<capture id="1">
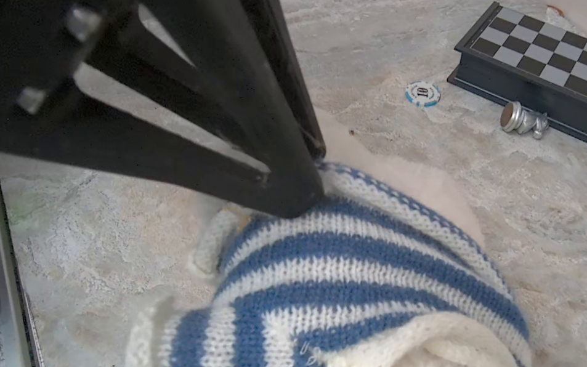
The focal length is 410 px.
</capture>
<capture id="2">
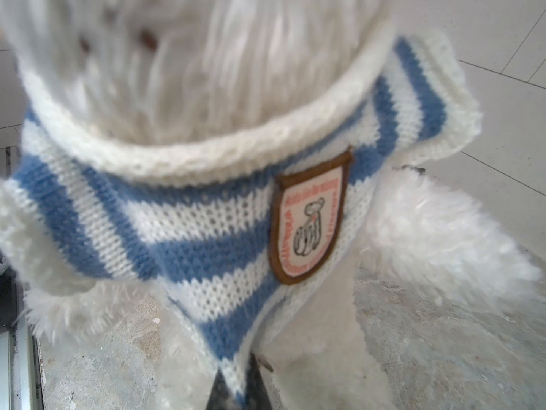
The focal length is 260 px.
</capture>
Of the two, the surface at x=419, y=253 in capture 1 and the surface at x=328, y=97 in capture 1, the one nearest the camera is the surface at x=419, y=253 in capture 1.
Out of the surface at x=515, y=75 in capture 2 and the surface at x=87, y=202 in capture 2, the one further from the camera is the surface at x=515, y=75 in capture 2.
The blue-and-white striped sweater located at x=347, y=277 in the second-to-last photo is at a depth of 4.6 inches.
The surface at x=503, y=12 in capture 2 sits 18.8 inches from the camera.
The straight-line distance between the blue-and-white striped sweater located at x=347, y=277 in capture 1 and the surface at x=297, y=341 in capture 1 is 0.9 inches.
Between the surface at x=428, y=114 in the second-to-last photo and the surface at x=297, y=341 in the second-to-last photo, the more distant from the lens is the surface at x=428, y=114 in the second-to-last photo.
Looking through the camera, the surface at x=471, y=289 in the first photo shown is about 4.8 inches away.
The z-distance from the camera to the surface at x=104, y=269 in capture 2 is 2.4 inches.
